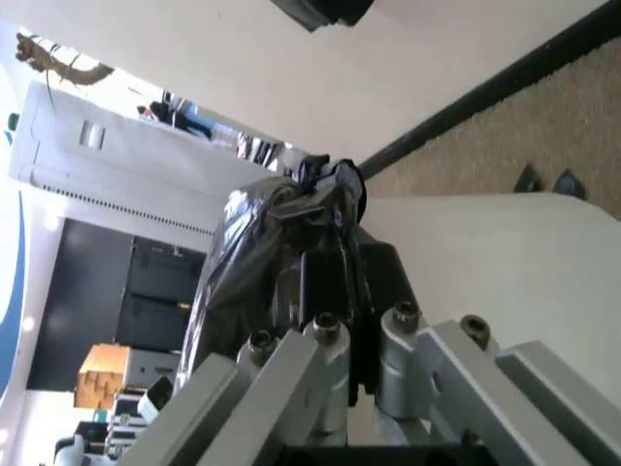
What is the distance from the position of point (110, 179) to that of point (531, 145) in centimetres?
138.5

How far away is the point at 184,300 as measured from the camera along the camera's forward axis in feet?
10.184

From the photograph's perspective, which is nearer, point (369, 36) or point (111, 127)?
point (369, 36)

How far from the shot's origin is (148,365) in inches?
114.80

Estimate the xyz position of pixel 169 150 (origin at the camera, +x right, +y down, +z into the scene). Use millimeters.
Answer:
(-593, -269, 1350)

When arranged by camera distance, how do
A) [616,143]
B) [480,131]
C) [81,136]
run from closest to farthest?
[616,143], [480,131], [81,136]

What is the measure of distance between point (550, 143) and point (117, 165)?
1.400 m

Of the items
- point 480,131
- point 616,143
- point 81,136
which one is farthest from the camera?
point 81,136

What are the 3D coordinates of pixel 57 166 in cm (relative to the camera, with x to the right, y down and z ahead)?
(-95.6, -19.5, 119.4)

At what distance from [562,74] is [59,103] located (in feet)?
5.111

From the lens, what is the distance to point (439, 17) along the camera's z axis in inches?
18.49

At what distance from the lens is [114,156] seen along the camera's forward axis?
4.172 feet

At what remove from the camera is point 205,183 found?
139.3 centimetres

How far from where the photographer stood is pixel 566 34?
450mm

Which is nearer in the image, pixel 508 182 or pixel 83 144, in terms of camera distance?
pixel 508 182

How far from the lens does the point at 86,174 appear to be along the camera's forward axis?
4.039 ft

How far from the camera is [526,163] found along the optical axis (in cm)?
52.2

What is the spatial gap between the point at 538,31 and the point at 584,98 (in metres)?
0.101

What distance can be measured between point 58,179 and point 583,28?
1.540 metres

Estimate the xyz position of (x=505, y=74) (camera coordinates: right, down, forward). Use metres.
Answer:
(0.338, -0.204, 0.531)

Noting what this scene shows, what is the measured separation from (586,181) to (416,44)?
29.0 centimetres

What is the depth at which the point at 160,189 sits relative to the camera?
132.6 centimetres

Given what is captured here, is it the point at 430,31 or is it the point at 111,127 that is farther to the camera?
the point at 111,127
